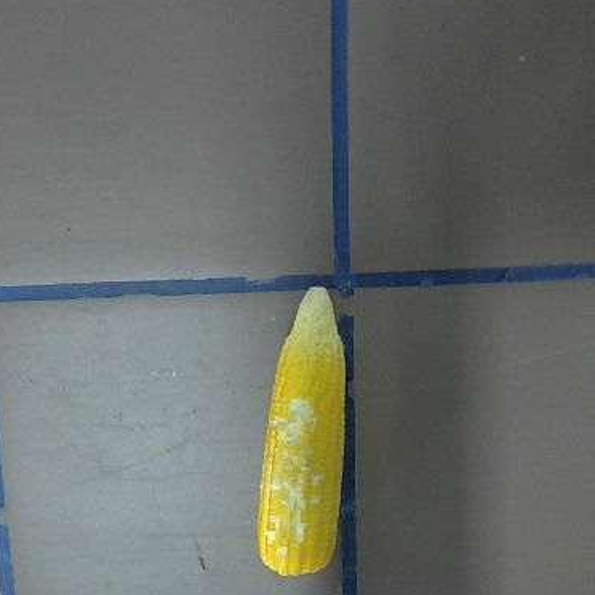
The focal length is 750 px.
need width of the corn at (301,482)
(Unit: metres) 0.045 m
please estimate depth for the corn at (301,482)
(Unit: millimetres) 444 mm
